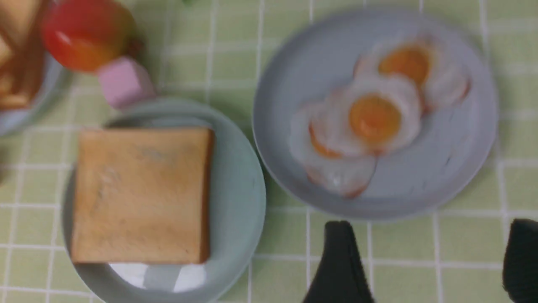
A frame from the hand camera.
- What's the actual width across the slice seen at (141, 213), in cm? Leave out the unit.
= 11.6
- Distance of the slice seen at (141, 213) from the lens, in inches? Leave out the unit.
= 12.4
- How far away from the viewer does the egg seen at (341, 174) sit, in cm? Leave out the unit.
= 30.5
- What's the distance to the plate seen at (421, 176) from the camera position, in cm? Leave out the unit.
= 29.4
